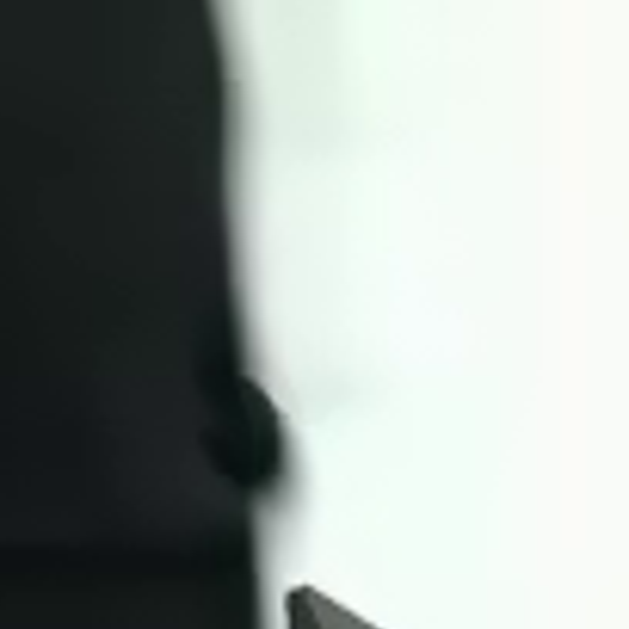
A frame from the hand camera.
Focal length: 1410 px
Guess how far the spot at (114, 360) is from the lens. 273 mm
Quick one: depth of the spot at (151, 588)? 282 mm
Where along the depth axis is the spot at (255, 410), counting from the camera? 274 mm
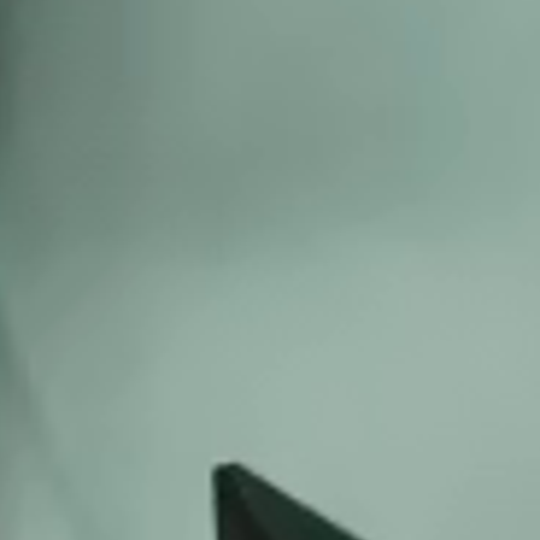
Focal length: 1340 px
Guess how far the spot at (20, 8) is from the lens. 205 mm
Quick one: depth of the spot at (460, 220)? 195 mm
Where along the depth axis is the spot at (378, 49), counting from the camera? 190 mm
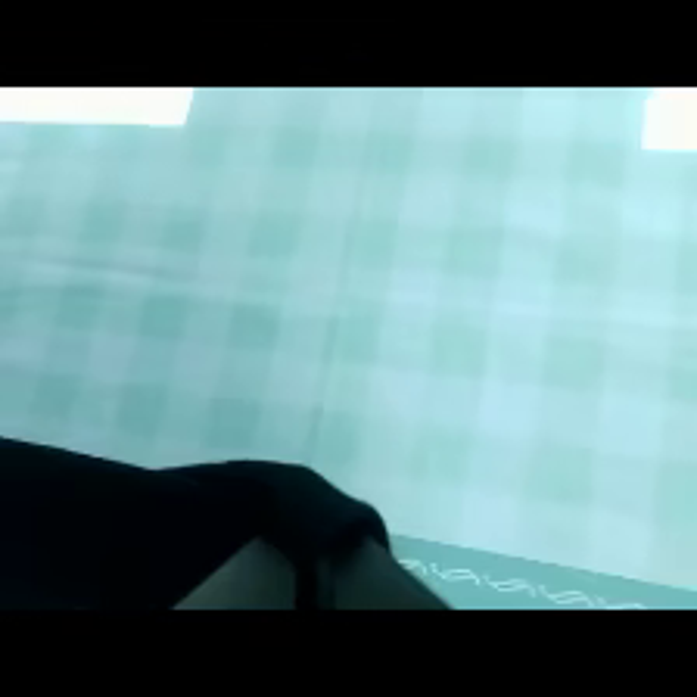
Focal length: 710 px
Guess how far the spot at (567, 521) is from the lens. 482 mm
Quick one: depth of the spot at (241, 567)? 151 mm
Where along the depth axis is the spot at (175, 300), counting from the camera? 589 mm
